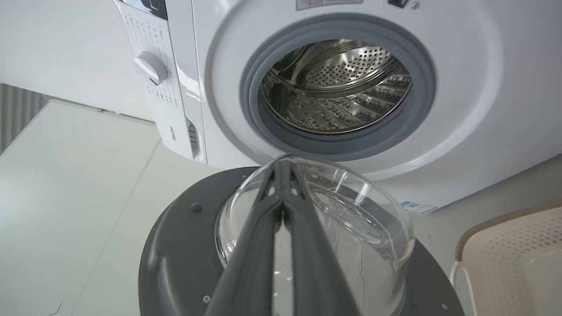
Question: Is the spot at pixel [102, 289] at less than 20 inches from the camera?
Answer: No.

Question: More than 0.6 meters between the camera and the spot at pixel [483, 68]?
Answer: No.

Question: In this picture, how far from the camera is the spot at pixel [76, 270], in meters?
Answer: About 0.883 meters from the camera.

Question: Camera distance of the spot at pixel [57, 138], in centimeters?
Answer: Estimated at 119.3 centimeters.

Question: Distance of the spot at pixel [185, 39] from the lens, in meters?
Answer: The depth is 0.325 meters.

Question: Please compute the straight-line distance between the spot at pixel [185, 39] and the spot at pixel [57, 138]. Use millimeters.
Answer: It comes to 1415 millimeters.

